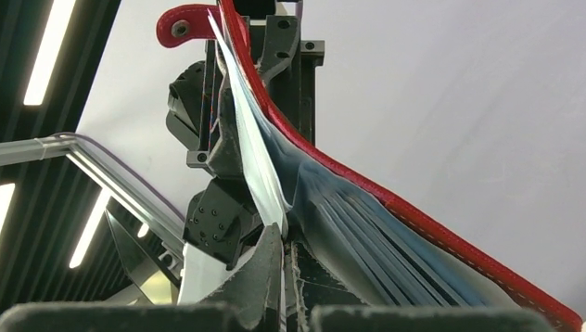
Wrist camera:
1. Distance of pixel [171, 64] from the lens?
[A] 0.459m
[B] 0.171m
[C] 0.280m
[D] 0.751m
D
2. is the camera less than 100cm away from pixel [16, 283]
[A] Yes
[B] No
B
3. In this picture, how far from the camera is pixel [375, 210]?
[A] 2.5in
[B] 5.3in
B
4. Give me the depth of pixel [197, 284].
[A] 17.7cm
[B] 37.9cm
B
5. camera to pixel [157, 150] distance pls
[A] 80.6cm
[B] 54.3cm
A
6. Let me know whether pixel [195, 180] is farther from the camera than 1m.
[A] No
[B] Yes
A
